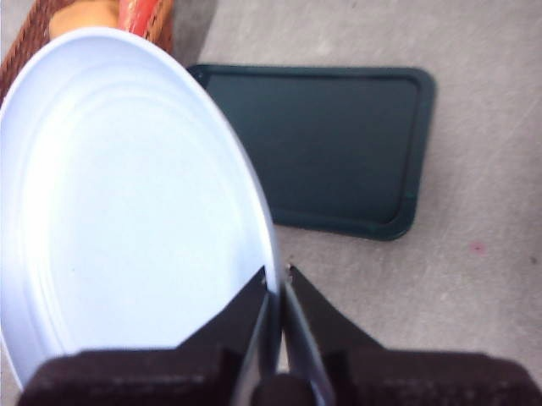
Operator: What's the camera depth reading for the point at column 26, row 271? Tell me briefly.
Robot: Estimated at 8.1 inches.
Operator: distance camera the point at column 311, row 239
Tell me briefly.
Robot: 12.9 inches, roughly.
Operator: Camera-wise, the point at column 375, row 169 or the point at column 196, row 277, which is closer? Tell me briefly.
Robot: The point at column 196, row 277, I think.
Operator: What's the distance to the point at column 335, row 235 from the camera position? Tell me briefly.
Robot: Somewhere near 12.7 inches.
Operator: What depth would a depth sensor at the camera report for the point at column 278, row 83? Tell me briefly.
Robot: That's 15.4 inches.
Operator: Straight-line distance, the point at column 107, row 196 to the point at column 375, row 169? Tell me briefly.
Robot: Close to 8.8 inches.
